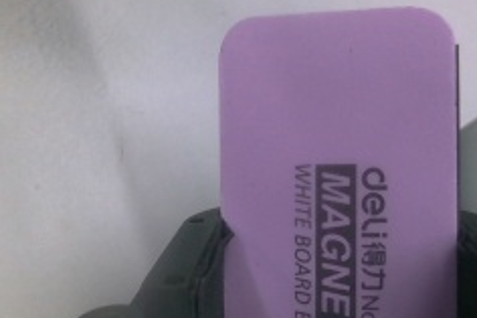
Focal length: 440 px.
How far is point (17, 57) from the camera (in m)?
0.157
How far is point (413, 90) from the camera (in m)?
0.081
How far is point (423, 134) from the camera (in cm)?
8.0
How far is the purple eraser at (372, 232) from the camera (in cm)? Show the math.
Physical size ≈ 4.1 cm
Endpoints: (236, 234), (456, 232)
Size in the image = √((456 - 236)² + (234 - 232)²) = 220 px
Distance = focal length · physical size / size in the image = 440 · 4.1 / 220 = 8.2 cm
